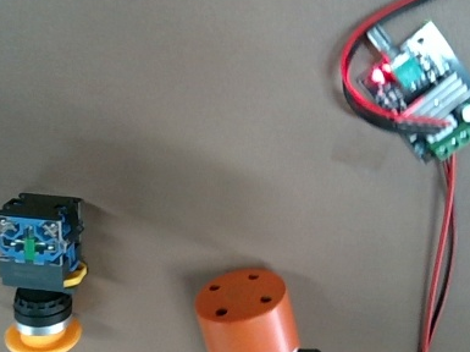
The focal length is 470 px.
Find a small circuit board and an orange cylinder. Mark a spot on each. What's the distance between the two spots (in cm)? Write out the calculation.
Small circuit board: at (420, 78), depth ≈ 19.4 cm
Orange cylinder: at (243, 306), depth ≈ 21.8 cm
Gap across the image ≈ 12.2 cm
Depth gap = 21.8 − 19.4 = 2.4 cm
Straight-line distance = √(gap across the image² + depth gap²) = √(12.2² + 2.4²) = 12.4 cm
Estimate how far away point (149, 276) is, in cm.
25.4
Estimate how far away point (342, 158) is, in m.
0.218
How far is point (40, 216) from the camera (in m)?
0.221
